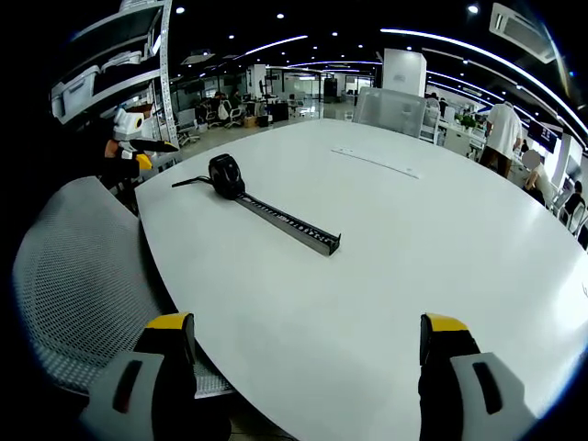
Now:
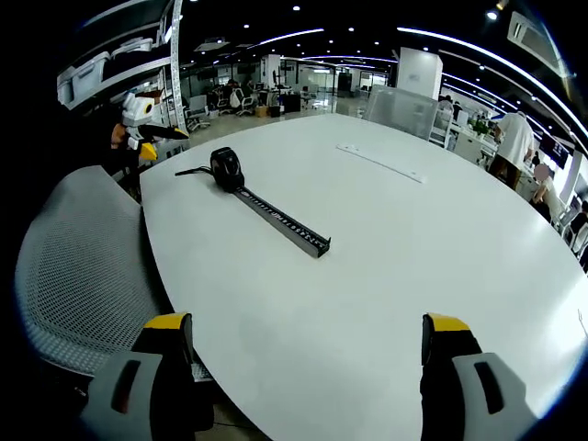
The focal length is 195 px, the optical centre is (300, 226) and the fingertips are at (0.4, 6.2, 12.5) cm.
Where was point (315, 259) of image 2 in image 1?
[327, 257]
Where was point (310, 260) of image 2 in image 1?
[322, 258]
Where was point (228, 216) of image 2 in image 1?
[230, 221]
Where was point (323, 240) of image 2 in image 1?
[334, 237]
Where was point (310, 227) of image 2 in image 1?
[318, 226]
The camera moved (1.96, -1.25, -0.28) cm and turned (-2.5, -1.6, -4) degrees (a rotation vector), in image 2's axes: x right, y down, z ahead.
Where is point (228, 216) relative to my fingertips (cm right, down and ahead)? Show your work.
Match in image 1: (230, 221)
Lens distortion: small
Corrected for the turn = (230, 221) rotated by (2.5, 1.6, 4) degrees = (237, 208)
Shift in x = 237 - 228 = 9 px, too small to triangulate
Depth ~ 34.2 cm
Right of the camera ~ -13.4 cm
Down from the camera ~ -1.8 cm
From the fingertips = (right, down, depth) - fingertips = (-13.4, -1.8, 34.2) - (0.4, 6.2, 12.5) = (-13.8, -8.0, 21.7) cm
Between the fingers? no
